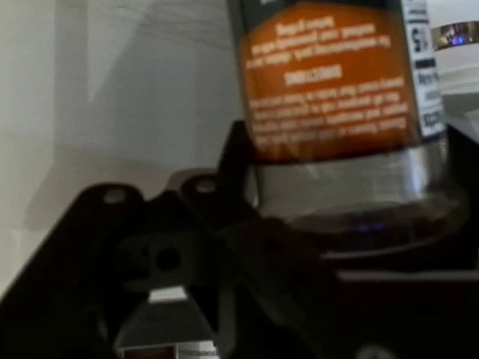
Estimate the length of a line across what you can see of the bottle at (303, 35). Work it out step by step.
Real span ≈ 4.5 cm
Edges: (235, 48), (426, 13)
Span in pixels = √((426 - 235)² + (48 - 13)²) = 194 px
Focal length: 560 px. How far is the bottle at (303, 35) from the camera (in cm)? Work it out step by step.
Depth = focal length × real span / span in pixels = 560 × 4.5 / 194 = 13.0 cm
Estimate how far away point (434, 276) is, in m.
0.10
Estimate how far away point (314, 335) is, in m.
0.07
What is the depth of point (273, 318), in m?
0.09
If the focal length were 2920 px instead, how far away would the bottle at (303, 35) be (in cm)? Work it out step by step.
Depth = focal length × real span / span in pixels = 2920 × 4.5 / 194 = 67.7 cm
